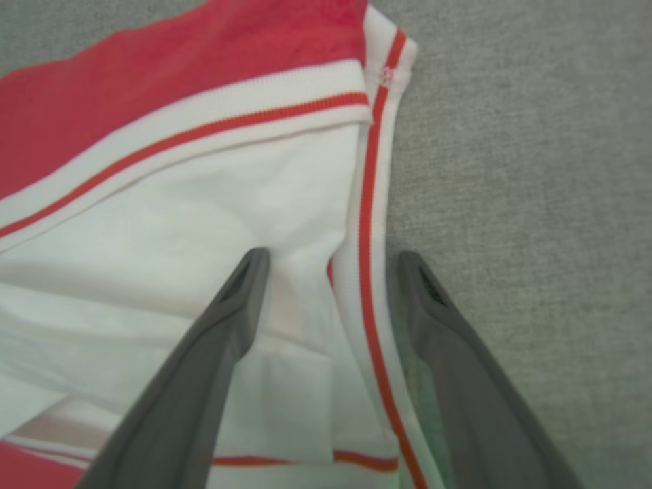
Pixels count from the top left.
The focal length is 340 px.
| the table seen at 583,204 camera distance (cm) | 9 |
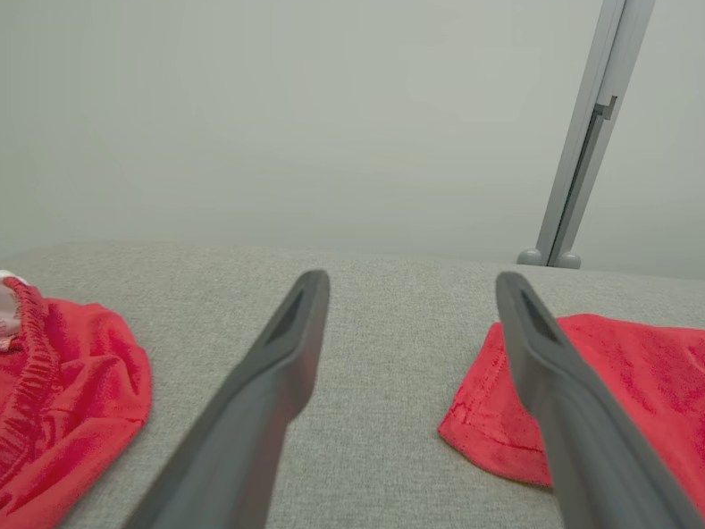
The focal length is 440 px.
| the garment seen at 658,410 camera distance (cm) | 22 |
